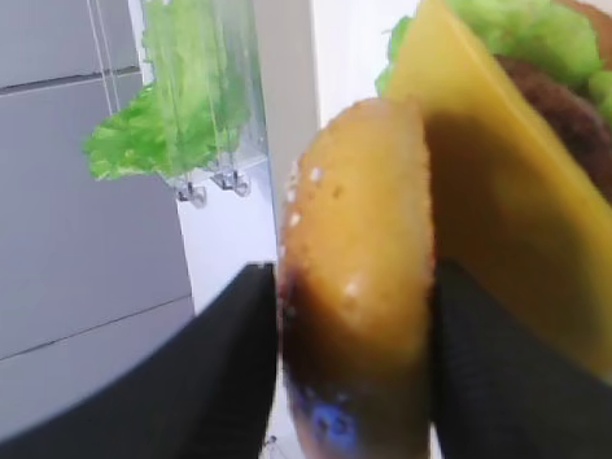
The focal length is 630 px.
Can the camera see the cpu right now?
No.
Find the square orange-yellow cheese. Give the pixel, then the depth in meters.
x=521, y=227, 0.137 m
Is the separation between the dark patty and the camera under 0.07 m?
No.
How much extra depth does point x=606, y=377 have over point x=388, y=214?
Estimated 0.025 m.
